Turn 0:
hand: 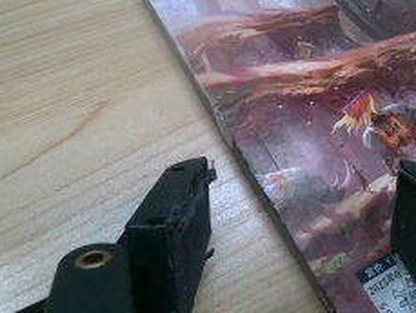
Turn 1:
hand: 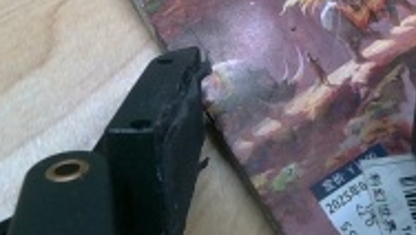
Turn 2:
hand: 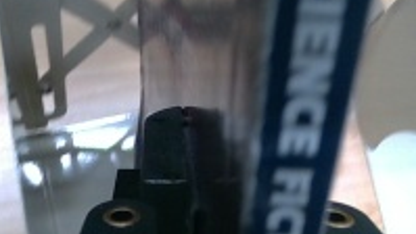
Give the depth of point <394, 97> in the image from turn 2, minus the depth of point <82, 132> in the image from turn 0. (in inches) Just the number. 7.1
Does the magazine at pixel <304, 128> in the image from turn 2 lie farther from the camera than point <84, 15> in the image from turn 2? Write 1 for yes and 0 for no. 0
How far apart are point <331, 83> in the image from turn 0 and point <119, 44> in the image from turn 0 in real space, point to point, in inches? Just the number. 3.0
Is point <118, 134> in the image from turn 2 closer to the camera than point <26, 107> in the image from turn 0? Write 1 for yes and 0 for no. 0
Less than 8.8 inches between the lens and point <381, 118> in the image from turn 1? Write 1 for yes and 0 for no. 1
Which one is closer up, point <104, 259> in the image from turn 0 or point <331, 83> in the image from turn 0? point <104, 259> in the image from turn 0
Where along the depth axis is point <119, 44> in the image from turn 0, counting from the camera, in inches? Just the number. 5.7
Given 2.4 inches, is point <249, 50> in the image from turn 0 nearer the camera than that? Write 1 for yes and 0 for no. 0
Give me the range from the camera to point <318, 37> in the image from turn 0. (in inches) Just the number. 5.8
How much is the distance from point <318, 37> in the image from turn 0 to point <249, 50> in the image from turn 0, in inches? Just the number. 1.1
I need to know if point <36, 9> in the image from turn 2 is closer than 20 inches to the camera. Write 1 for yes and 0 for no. 1
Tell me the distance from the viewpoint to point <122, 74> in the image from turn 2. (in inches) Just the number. 13.1
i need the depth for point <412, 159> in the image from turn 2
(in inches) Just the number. 14.3
